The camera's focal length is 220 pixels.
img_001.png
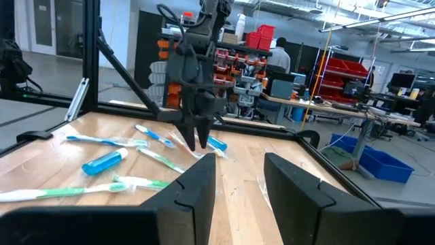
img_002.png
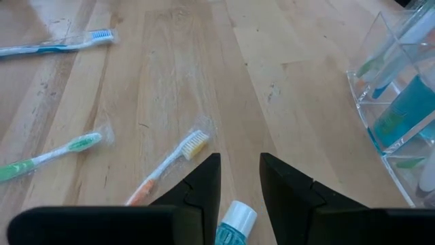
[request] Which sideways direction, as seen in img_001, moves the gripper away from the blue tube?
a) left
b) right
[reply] b)
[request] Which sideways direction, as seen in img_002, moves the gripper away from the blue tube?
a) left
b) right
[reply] a)
